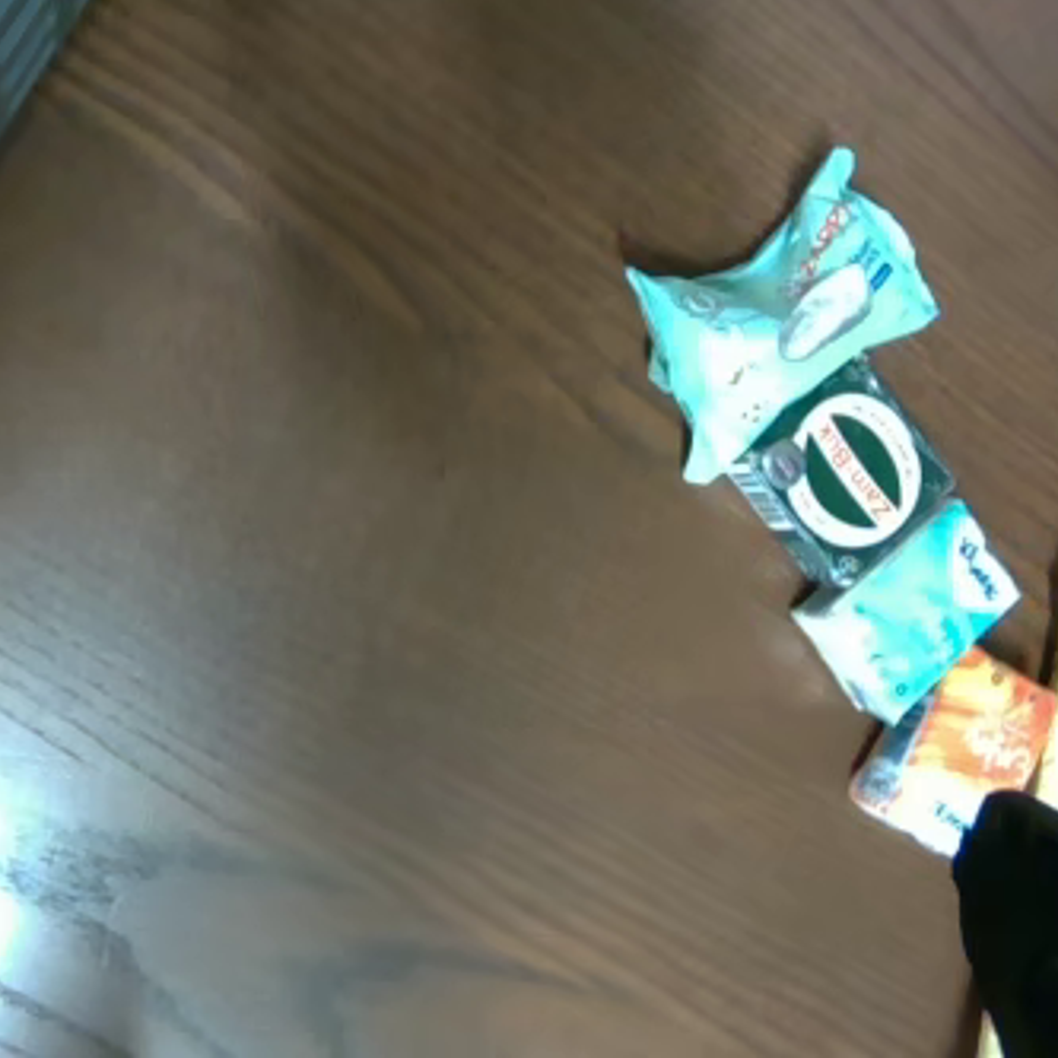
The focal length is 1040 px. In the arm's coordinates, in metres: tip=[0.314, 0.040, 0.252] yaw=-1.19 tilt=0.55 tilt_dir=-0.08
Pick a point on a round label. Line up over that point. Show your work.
Round label: at (865, 474)
Spot straight below the gripper: (242, 611)
Gap right in the picture ≈ 0.220 m
Gap up in the picture ≈ 0.050 m
Picture right, in the arm's axes = (cos(yaw), sin(yaw)) = (cos(-1.19), sin(-1.19)) = (0.372, -0.928)
Picture up, in the arm's axes = (-sin(yaw), cos(yaw)) = (0.928, 0.372)
Move = gap right × picture right + gap up × picture up = 0.220 × (0.372, -0.928) + 0.050 × (0.928, 0.372) = (0.128, -0.186) m
New position = tip + move = (0.314, 0.040) + (0.128, -0.186) = (0.442, -0.146) m
Distance to move = √(0.128² + (-0.186)²) = 0.226 m
Already lined up (within 0.02 m)? 0.226 ≥ 0.02, so no
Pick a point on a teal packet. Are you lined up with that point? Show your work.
Teal packet: at (757, 325)
Spot straight below the gripper: (242, 611)
Gap right in the picture ≈ 0.169 m
Gap up in the picture ≈ 0.099 m
Picture right, in the arm's axes = (cos(yaw), sin(yaw)) = (cos(-1.19), sin(-1.19)) = (0.372, -0.928)
Picture up, in the arm's axes = (-sin(yaw), cos(yaw)) = (0.928, 0.372)
Move = gap right × picture right + gap up × picture up = 0.169 × (0.372, -0.928) + 0.099 × (0.928, 0.372) = (0.155, -0.120) m
New position = tip + move = (0.314, 0.040) + (0.155, -0.120) = (0.469, -0.080) m
Distance to move = √(0.155² + (-0.120)²) = 0.196 m
Lined up (within 0.02 m)? 0.196 ≥ 0.02, so no
